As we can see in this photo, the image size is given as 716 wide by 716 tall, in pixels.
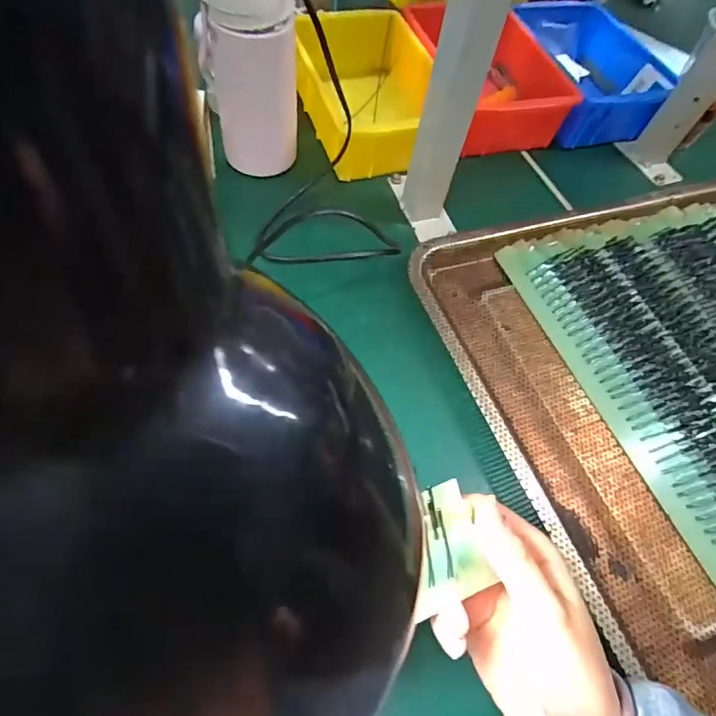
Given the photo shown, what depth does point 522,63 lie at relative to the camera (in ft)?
1.730

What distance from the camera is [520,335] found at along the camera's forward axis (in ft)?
1.295

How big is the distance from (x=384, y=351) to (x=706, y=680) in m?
0.282

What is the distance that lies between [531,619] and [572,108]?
49.1 cm

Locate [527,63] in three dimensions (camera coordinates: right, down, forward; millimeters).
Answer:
(187, -325, 523)

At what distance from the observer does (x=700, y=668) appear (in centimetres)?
29.0

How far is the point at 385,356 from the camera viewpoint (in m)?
0.379

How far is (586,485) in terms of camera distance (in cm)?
33.9

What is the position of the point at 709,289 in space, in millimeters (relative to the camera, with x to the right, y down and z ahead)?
(304, -59, 418)

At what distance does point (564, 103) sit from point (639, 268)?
203 mm

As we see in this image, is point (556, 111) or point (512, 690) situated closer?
point (512, 690)

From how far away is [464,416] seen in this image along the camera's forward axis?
350 mm

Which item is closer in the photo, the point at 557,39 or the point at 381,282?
the point at 381,282

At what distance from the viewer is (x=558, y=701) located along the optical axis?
8.30 inches

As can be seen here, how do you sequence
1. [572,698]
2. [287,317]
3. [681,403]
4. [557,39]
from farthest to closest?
[557,39], [681,403], [572,698], [287,317]

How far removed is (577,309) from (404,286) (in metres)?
0.142

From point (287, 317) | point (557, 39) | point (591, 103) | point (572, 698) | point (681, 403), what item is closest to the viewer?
point (287, 317)

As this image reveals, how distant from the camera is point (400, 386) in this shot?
0.373 meters

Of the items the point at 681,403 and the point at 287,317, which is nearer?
the point at 287,317

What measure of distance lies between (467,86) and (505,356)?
7.99 inches

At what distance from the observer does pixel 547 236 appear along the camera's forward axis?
0.442m

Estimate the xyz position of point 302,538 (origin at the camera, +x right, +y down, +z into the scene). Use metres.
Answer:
(-0.010, 0.034, 0.089)

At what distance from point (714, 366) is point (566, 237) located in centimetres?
15.6
